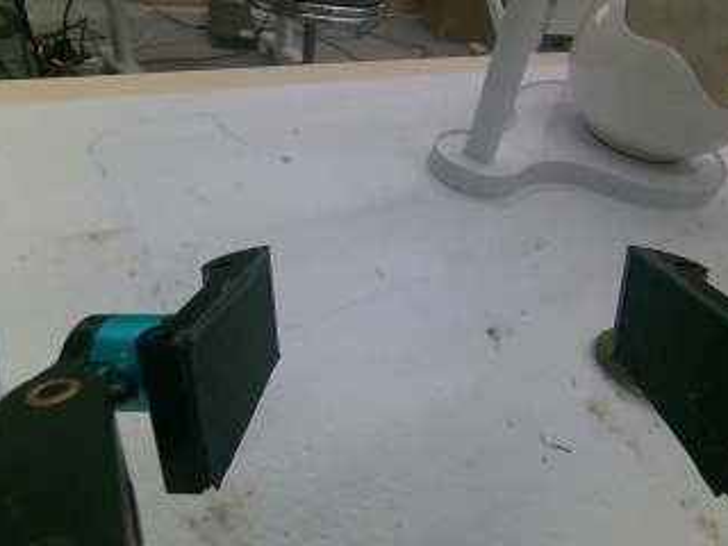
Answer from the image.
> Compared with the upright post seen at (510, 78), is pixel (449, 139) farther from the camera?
Yes
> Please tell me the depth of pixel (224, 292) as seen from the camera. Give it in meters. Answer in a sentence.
Pixel (224, 292) sits 0.085 m from the camera.
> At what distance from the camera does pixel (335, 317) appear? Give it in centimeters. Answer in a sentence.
Pixel (335, 317) is at a depth of 20.1 cm.
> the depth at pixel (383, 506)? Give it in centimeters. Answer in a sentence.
Measured from the camera, pixel (383, 506) is 14.9 cm away.
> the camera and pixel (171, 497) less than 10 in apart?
Yes
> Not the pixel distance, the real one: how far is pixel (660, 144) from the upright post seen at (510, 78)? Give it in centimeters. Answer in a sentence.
The estimated distance from the upright post seen at (510, 78) to pixel (660, 144) is 12.7 cm.
